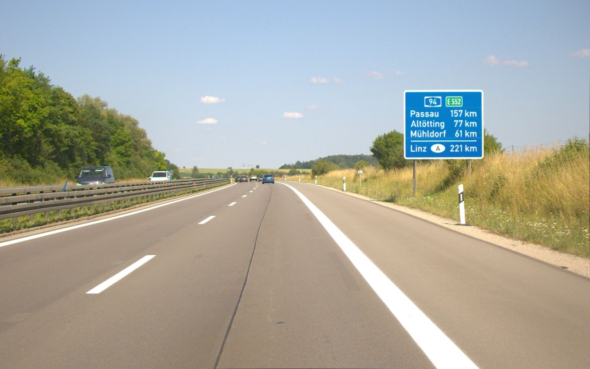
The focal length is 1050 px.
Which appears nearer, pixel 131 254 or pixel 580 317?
pixel 580 317

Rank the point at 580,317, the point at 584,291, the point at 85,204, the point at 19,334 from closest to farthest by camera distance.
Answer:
1. the point at 19,334
2. the point at 580,317
3. the point at 584,291
4. the point at 85,204

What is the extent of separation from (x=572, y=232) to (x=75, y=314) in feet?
42.6

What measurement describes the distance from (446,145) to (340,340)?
3768cm

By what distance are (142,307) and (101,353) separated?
9.34 feet

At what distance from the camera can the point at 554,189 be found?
29.1 meters

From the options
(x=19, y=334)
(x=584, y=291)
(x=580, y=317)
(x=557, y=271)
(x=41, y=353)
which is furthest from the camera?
(x=557, y=271)

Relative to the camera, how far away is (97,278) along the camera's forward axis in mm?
14778

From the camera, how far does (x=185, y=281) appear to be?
46.6 feet

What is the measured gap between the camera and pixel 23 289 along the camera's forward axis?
44.4 feet

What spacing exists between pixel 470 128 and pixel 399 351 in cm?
3848

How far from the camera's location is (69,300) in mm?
12310

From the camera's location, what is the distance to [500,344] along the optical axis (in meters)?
8.95

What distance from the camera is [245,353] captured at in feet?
28.7

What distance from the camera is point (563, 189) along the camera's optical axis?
92.1 ft

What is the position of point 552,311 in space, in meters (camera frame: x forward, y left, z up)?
(11.05, -2.72, -1.37)

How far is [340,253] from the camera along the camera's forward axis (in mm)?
18579

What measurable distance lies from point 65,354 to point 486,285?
6.45 metres

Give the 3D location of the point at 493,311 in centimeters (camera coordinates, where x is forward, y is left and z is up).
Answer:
(1109, -211, -137)

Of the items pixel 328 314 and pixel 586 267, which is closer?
pixel 328 314

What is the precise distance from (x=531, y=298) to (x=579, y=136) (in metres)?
22.2

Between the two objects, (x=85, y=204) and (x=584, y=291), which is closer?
(x=584, y=291)

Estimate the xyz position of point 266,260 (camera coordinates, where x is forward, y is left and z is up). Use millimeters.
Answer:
(17338, 444, -1309)
